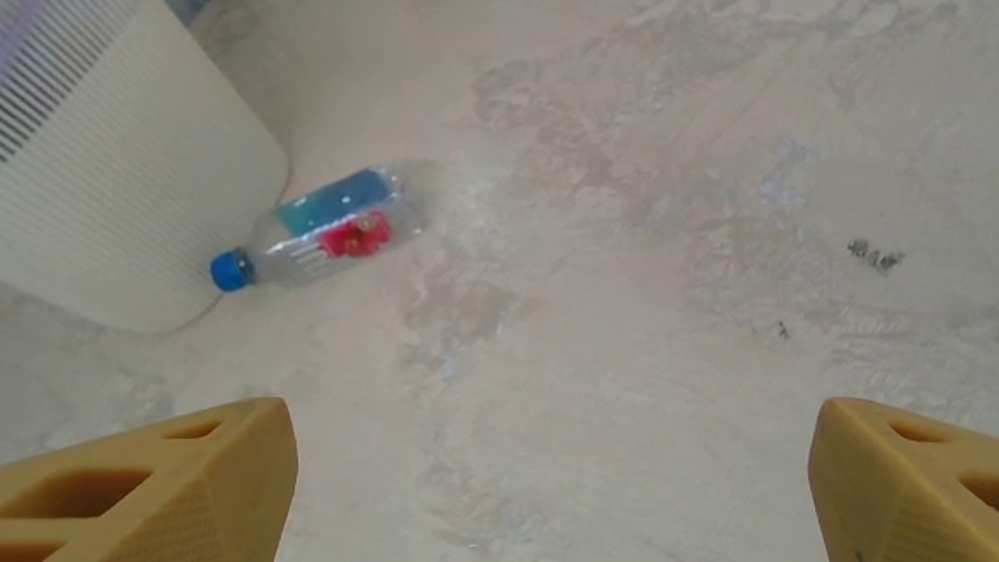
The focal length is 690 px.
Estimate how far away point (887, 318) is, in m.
0.39
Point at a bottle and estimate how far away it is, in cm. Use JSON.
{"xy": [361, 214], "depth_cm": 50.6}
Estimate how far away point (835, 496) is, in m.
0.09
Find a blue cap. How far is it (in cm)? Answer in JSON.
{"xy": [229, 273], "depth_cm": 51.7}
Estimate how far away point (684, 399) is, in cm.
40.1
